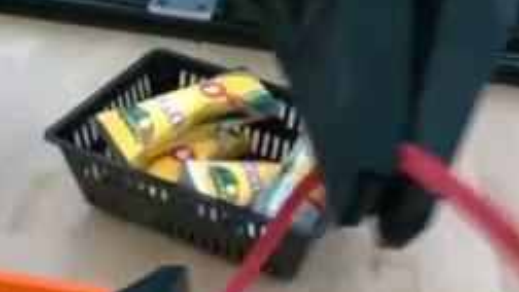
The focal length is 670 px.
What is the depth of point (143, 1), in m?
0.581
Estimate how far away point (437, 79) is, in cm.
10.7
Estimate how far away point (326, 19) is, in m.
0.109
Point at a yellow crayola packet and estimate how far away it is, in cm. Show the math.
Location: (157, 124)
Endpoints: (110, 143), (267, 93)
Apparent size = √((267 − 110)² + (143 − 93)²) = 165 px
True size ≈ 9.7 cm
Distance = focal length × true size ÷ apparent size = 670 × 9.7 ÷ 165 = 39.4 cm
